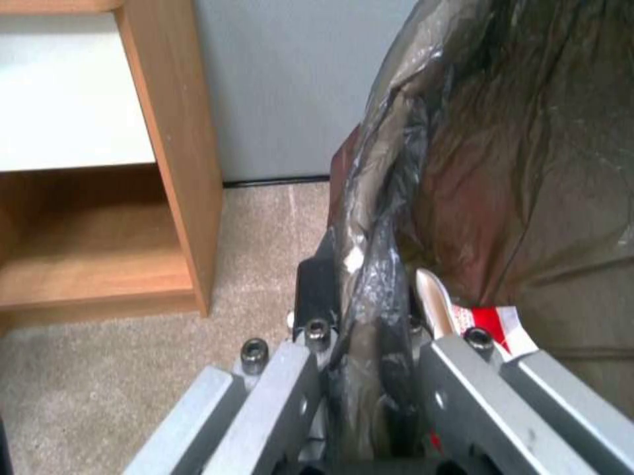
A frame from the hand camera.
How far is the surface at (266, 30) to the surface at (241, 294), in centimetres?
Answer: roughly 41.0 cm
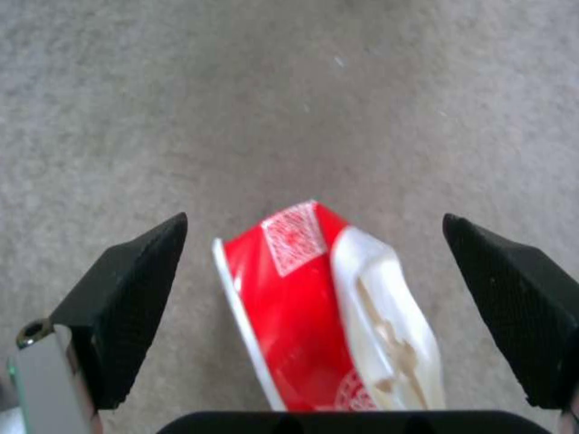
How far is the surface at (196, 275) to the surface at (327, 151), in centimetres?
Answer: roughly 10.5 cm
